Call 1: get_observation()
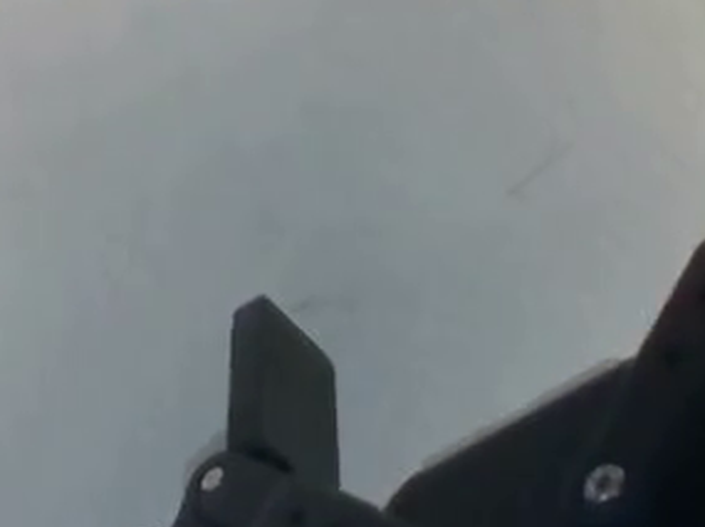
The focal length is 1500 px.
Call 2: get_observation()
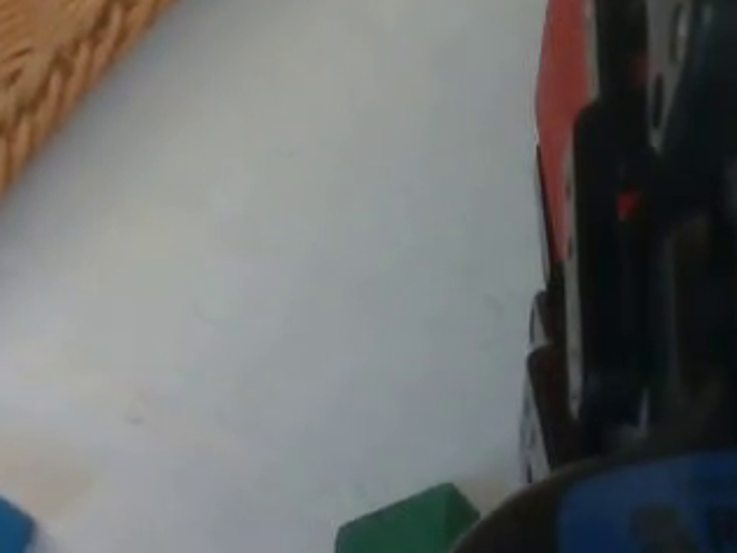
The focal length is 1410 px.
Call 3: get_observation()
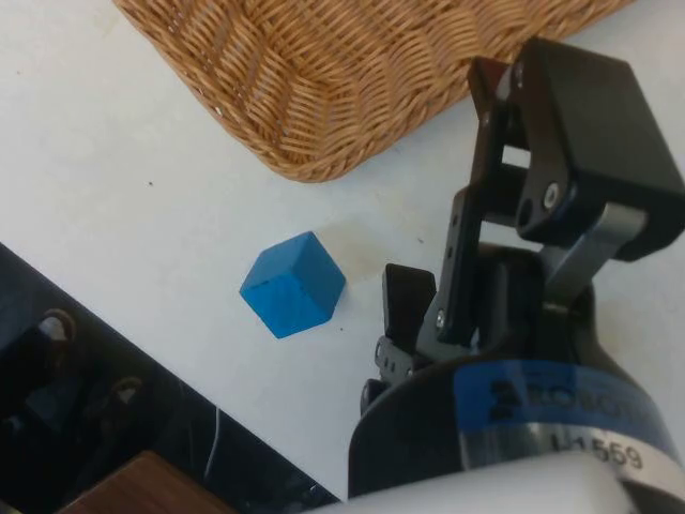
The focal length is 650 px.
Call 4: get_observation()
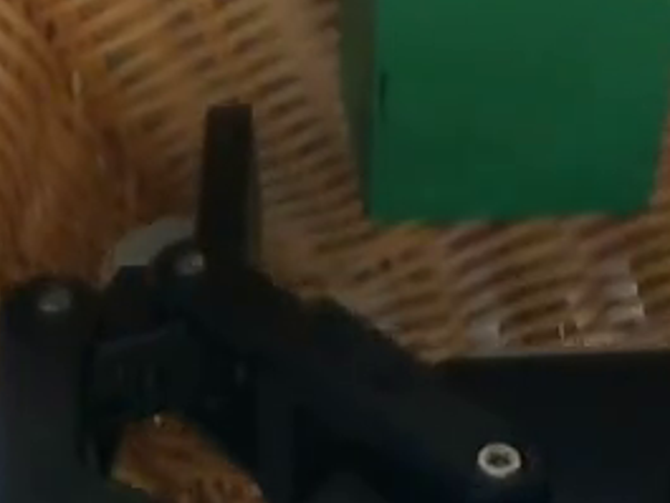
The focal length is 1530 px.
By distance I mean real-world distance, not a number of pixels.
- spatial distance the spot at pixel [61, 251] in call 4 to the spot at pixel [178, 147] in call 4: 33 millimeters
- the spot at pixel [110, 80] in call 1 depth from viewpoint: 374 millimeters
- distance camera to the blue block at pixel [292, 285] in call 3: 442 millimeters
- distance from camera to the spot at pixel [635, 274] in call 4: 311 millimeters
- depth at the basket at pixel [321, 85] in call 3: 392 millimeters
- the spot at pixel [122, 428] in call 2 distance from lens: 489 millimeters
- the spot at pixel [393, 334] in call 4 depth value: 326 millimeters
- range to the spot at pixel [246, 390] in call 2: 472 millimeters
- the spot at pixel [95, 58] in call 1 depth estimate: 370 millimeters
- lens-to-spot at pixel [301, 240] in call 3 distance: 469 millimeters
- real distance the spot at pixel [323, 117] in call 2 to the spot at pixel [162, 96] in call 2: 46 millimeters
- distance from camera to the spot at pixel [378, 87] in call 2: 392 millimeters
